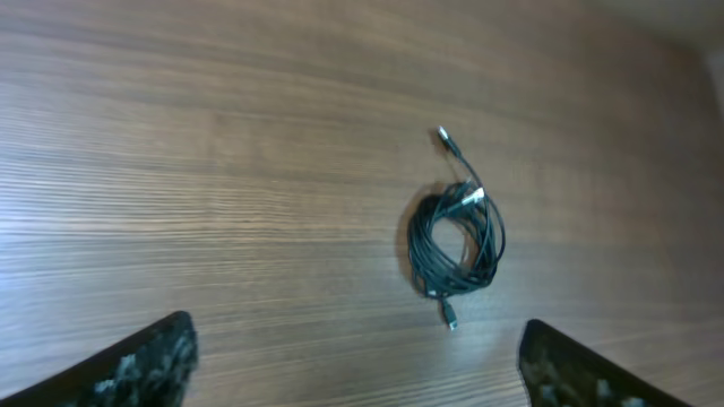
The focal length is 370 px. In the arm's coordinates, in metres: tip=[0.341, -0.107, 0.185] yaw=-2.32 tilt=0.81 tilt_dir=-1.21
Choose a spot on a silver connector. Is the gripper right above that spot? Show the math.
Silver connector: pixel (473, 198)
Spot straight below the gripper: (246, 308)
Offset right in the picture: about 0.207 m
Offset up in the picture: about 0.105 m
Picture right, in the arm's axes = (cos(yaw), sin(yaw)) = (cos(-2.32), sin(-2.32)) = (-0.681, -0.732)
Picture up, in the arm's axes = (-sin(yaw), cos(yaw)) = (0.732, -0.681)
Move = offset right * picture right + offset up * picture up = 0.207 * (-0.681, -0.732) + 0.105 * (0.732, -0.681) = (-0.064, -0.223) m
Target = tip + move = (0.341, -0.107) + (-0.064, -0.223) = (0.277, -0.330) m
Length of the move = sqrt((-0.064)^2 + (-0.223)^2) = 0.232 m
Lined up (within 0.02 m)? 0.232 >= 0.02, so no
